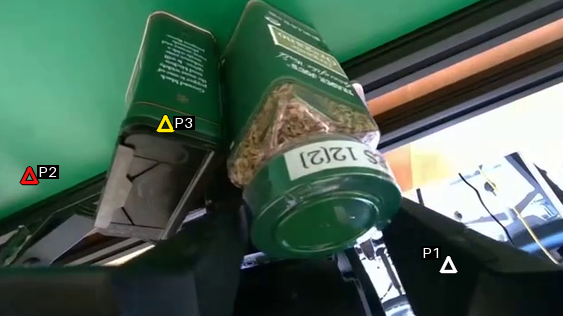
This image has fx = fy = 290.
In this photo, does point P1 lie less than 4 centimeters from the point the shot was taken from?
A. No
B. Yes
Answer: A.
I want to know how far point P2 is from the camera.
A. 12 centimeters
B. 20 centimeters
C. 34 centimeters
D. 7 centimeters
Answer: B.
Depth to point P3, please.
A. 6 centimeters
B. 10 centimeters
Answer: B.
